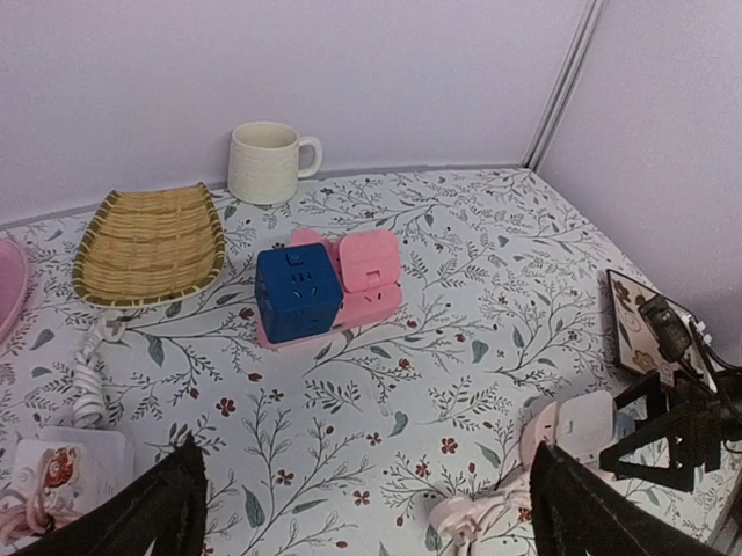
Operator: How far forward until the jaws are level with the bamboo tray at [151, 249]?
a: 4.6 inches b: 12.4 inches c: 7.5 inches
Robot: b
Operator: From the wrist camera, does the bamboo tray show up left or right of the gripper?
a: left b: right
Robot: a
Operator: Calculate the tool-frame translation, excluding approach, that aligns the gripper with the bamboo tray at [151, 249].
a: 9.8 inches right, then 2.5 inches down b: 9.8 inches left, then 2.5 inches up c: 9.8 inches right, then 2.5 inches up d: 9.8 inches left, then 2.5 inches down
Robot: d
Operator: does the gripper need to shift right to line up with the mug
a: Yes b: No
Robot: b
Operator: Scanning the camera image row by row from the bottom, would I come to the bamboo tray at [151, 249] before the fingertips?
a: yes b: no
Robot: b
